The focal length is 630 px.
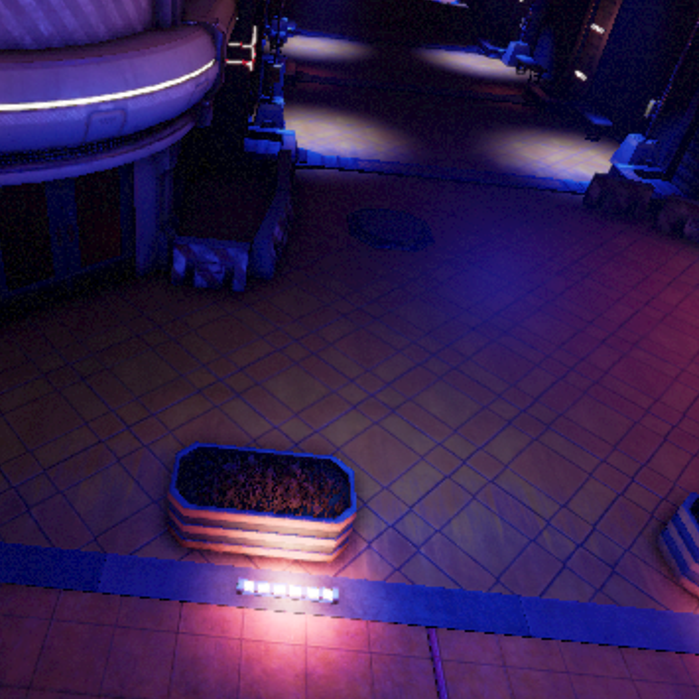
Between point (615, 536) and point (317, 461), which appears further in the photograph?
point (615, 536)

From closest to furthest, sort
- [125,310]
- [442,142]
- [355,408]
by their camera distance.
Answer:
[355,408] < [125,310] < [442,142]

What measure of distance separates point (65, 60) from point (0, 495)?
18.9 feet

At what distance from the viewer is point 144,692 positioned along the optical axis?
6.47m

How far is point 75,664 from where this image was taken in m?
6.49

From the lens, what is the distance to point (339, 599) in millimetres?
7726

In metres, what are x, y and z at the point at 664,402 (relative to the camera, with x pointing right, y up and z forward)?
(5.25, -0.84, 11.96)

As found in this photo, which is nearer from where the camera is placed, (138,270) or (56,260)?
(56,260)

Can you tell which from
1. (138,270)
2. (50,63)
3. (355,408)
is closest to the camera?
(50,63)

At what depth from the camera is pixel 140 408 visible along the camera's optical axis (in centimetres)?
939

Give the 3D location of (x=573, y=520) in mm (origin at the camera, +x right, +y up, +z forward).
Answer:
(2946, -2287, 9452)

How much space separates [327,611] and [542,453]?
4.44 meters

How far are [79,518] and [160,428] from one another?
5.99ft

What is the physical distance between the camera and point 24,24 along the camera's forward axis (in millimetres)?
7446

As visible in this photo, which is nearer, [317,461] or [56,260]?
[317,461]

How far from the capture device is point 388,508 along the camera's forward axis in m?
8.93

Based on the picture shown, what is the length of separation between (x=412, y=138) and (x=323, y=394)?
13.3 m

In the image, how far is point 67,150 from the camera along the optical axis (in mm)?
8336

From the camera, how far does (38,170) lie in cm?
811

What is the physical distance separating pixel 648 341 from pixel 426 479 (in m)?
6.46

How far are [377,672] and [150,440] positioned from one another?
4190 millimetres

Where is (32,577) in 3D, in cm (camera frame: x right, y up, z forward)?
(-370, -263, 702)

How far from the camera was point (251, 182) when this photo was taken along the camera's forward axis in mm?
16384
